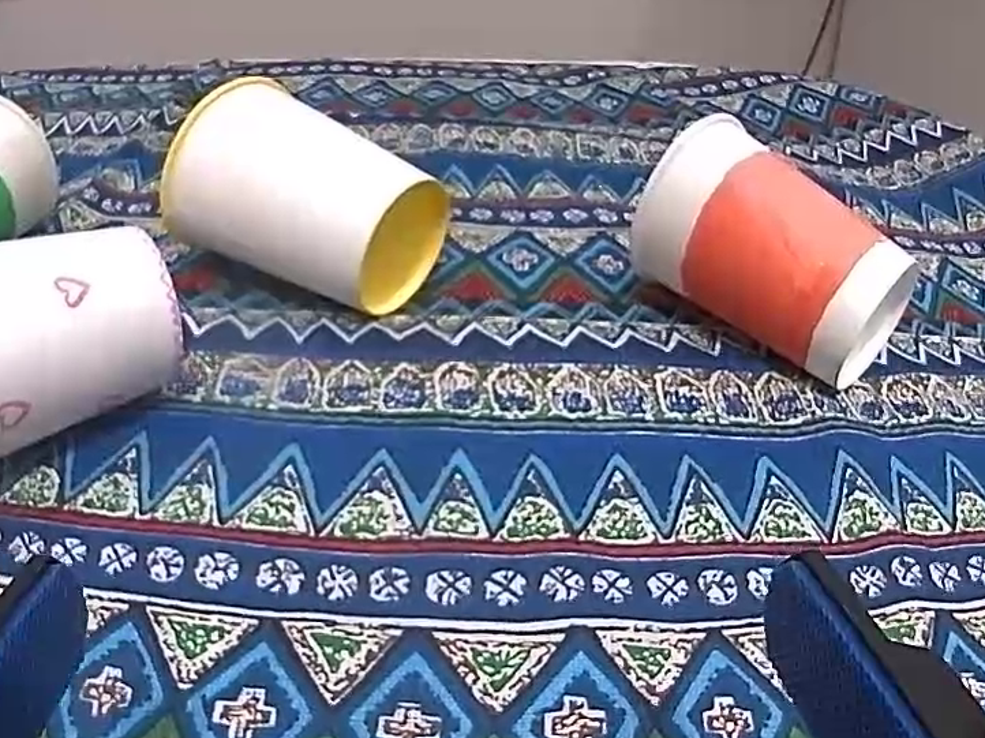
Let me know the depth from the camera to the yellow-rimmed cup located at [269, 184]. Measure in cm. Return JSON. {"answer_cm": 29.0}
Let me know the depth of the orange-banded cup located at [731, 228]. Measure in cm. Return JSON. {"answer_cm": 26.6}
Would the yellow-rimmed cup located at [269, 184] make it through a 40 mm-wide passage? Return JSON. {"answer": false}
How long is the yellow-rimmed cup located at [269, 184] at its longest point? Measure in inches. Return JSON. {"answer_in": 4.3}
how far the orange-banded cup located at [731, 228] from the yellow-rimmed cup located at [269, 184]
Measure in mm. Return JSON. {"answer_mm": 160}
